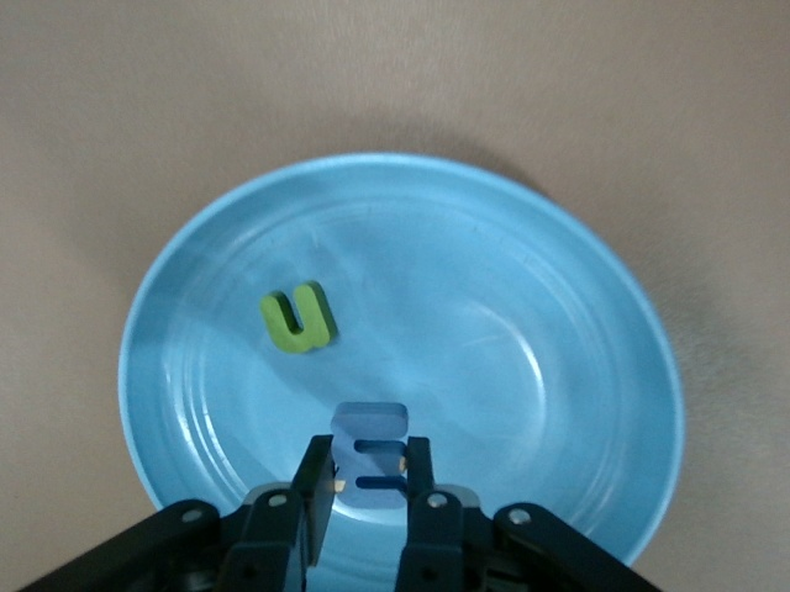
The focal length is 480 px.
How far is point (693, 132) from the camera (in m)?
0.152
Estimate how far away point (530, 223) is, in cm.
14.9
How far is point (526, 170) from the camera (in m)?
0.161
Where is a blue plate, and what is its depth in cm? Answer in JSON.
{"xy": [486, 315], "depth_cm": 17.2}
